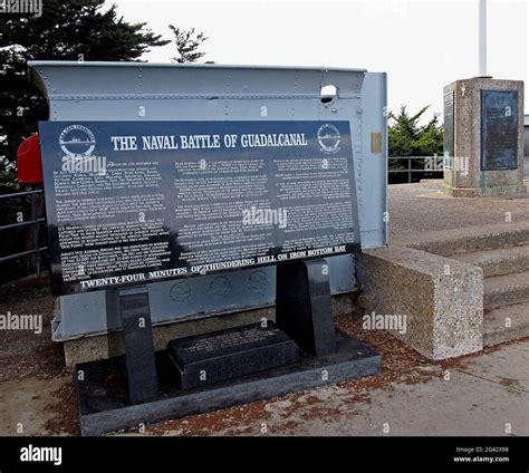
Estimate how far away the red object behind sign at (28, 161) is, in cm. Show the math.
Edges: (32, 134), (35, 184)
Physical span ≈ 35.7 cm
Span in pixels = sqrt((35 - 32)^2 + (184 - 134)^2) = 50 px
Focal length ≈ 580 px
Depth = focal length * physical span / span in pixels = 580 * 35.7 / 50 = 414.1 cm
